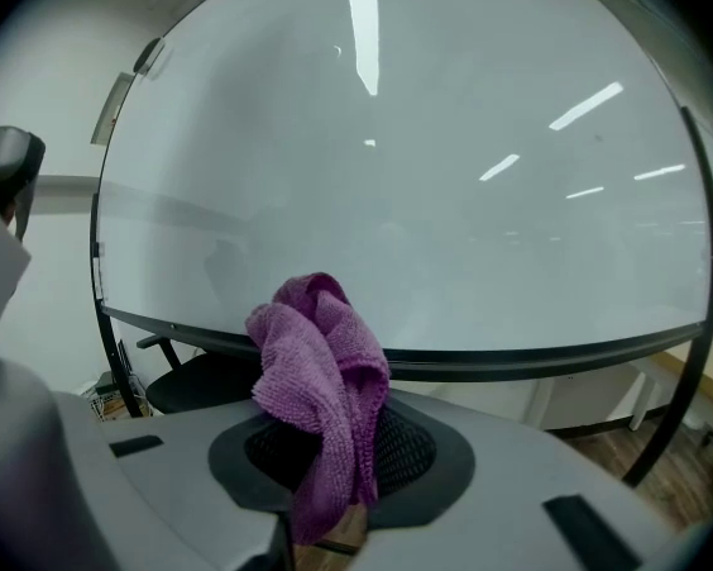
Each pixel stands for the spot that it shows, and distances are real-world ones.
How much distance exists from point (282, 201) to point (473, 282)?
18.47 inches

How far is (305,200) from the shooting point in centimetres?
40.2

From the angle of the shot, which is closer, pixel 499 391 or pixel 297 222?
pixel 297 222

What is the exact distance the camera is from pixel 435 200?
364 mm

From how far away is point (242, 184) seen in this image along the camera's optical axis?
41.7 cm

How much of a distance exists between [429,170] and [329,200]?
0.219 metres

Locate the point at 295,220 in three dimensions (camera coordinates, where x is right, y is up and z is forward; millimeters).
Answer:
(-140, 150, 417)

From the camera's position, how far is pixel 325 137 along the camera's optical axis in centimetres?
36.7

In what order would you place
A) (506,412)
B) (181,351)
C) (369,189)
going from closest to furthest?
(369,189), (506,412), (181,351)

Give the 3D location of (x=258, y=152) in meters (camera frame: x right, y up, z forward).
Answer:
(-0.241, 0.339, 0.393)

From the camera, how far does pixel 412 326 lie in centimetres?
42.9

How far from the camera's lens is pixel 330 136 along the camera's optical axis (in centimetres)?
36.5

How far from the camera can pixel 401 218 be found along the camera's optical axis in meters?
0.382

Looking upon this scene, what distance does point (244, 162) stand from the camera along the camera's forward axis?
1.326 feet

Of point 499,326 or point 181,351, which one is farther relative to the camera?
point 181,351

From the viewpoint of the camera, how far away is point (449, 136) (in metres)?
0.328

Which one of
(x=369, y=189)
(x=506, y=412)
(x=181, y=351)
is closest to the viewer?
(x=369, y=189)

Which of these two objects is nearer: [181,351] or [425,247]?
[425,247]

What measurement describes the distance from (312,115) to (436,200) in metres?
0.349

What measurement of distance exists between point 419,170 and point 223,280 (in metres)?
0.582

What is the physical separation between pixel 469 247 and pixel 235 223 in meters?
0.571

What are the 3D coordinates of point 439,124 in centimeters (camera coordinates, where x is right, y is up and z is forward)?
(18.0, 34.2, 32.6)

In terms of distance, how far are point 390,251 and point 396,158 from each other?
19.5 cm
